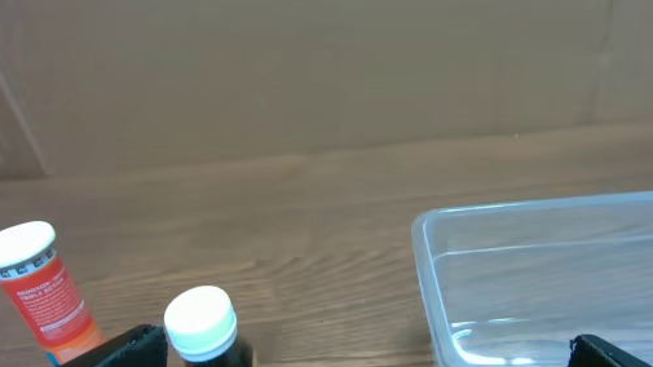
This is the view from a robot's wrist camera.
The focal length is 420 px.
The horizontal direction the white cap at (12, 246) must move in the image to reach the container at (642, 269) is right.
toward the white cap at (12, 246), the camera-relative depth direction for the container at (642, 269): closer
